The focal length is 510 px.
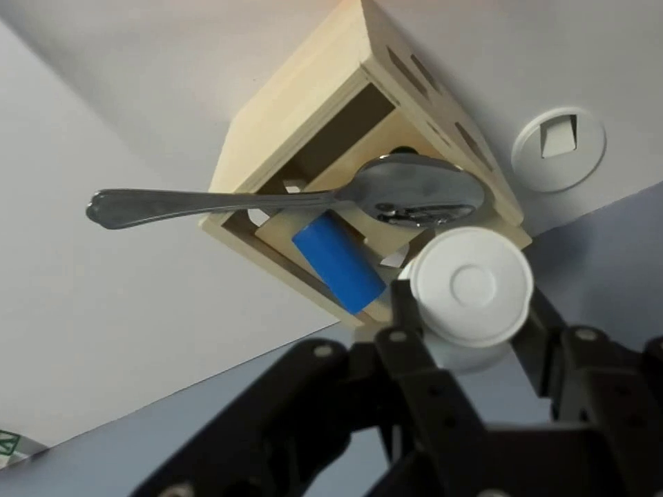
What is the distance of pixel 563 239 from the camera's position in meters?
0.468

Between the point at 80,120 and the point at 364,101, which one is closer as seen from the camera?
the point at 364,101

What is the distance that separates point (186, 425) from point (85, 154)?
1.069 ft

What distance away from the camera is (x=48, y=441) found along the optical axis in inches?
27.87

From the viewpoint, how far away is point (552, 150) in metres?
0.425

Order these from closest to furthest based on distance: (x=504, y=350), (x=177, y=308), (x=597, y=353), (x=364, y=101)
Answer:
(x=597, y=353) < (x=504, y=350) < (x=364, y=101) < (x=177, y=308)

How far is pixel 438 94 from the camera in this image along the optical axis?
1.092 feet

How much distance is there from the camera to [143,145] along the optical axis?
1.397ft

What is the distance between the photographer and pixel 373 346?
0.129 m

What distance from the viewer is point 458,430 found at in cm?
8.5

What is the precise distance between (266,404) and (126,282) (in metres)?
0.465

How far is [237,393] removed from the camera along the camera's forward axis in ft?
1.918

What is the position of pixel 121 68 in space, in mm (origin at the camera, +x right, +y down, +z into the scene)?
(-152, -131, 386)

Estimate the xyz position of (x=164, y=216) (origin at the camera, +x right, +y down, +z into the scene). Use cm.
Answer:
(-8.9, -1.7, 28.1)

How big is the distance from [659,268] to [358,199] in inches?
10.92

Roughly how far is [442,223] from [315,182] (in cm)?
7.9

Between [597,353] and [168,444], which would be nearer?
[597,353]

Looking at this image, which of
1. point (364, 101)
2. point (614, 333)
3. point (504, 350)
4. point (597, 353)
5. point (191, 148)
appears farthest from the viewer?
point (191, 148)

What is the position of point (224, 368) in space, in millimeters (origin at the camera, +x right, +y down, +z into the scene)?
(-127, 143, 618)

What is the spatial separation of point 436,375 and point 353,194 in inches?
7.76

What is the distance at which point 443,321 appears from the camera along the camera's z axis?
14.9 centimetres

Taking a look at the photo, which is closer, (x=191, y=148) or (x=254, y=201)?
(x=254, y=201)

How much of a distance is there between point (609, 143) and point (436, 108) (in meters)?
0.223
